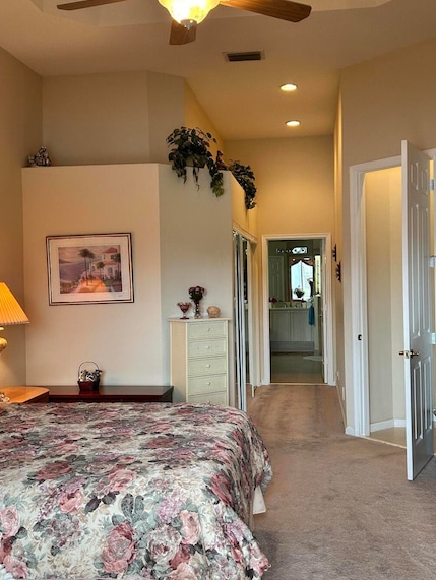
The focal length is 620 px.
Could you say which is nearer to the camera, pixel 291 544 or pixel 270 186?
pixel 291 544

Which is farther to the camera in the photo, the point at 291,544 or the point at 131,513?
the point at 291,544

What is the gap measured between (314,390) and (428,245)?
372cm

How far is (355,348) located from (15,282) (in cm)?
294

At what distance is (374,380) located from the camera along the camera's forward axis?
5.71 meters

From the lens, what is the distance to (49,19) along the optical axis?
432 cm

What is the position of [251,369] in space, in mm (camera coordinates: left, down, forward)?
(-443, 1048, 8203)

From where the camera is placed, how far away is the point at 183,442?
8.49 ft

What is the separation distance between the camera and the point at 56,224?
5.24 meters

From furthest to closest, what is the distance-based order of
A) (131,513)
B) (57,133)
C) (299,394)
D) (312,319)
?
(312,319) > (299,394) > (57,133) > (131,513)

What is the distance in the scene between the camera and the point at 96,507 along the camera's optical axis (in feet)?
6.82

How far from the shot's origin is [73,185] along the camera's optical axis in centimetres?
523

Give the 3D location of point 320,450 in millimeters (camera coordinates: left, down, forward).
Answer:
(-841, 1315, 5090)

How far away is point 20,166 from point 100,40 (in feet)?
4.03

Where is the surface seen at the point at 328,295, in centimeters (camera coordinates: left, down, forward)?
(-152, 7, 853)

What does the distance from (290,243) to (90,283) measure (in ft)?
25.6

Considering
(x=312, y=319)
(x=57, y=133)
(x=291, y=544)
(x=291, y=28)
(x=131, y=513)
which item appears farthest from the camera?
(x=312, y=319)

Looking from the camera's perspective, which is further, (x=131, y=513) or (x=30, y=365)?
(x=30, y=365)

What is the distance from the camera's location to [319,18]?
174 inches

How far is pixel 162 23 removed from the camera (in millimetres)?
4453

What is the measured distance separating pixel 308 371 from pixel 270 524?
6345 mm

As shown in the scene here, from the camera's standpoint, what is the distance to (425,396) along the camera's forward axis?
4654mm

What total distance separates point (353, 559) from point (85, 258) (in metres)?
3.25
